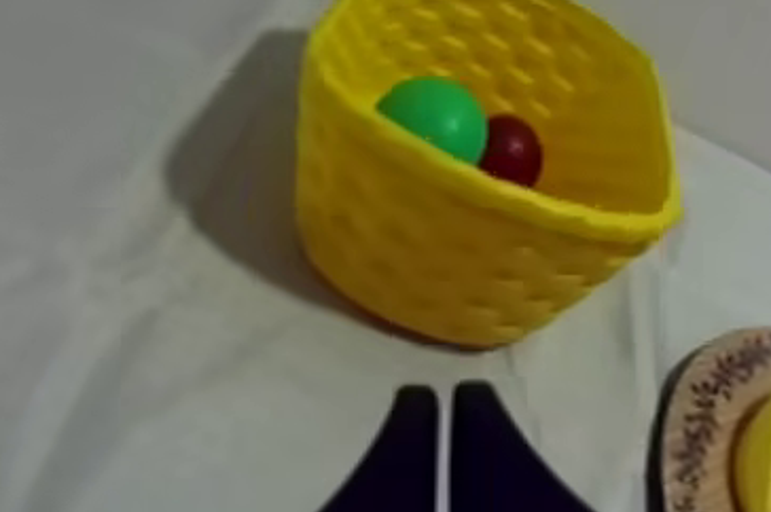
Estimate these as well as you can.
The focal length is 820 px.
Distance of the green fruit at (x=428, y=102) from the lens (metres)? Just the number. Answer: 0.412
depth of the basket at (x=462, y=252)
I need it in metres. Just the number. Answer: 0.359
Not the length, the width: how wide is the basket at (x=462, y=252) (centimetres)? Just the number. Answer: 17.6
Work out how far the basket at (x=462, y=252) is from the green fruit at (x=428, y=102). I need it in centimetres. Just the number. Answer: 9.1
